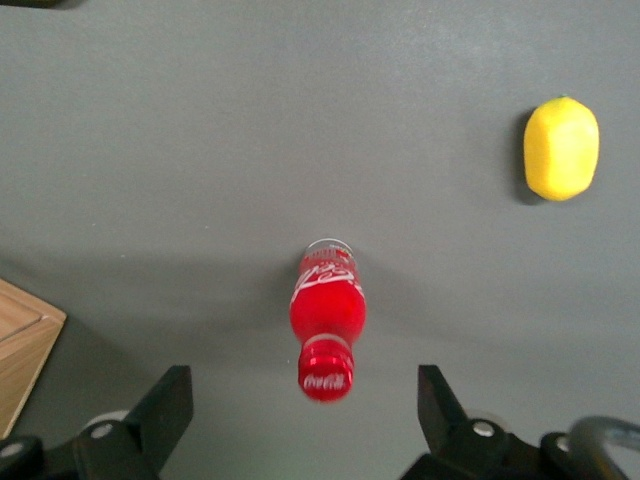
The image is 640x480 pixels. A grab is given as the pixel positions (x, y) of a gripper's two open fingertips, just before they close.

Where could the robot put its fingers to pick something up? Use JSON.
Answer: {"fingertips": [[497, 152], [603, 146]]}

